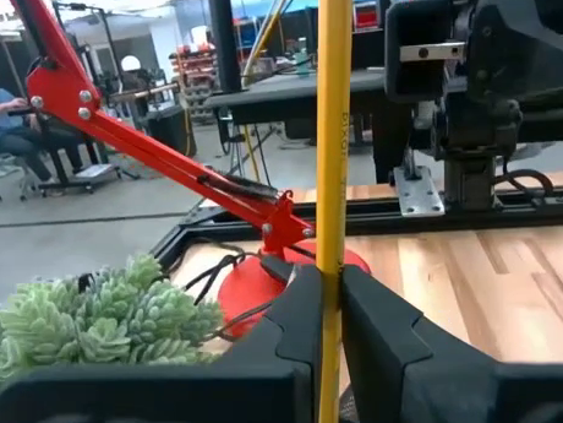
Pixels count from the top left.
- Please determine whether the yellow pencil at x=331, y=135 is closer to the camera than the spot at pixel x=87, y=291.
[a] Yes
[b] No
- a
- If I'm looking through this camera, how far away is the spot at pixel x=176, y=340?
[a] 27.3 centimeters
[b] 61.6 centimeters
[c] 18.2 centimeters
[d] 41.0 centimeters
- c
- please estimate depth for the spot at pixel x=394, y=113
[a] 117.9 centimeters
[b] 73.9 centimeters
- b
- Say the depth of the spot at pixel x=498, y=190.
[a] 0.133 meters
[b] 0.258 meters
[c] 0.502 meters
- c
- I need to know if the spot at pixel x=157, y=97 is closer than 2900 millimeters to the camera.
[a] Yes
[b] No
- b
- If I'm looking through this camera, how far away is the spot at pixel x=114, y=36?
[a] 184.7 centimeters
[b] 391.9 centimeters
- b
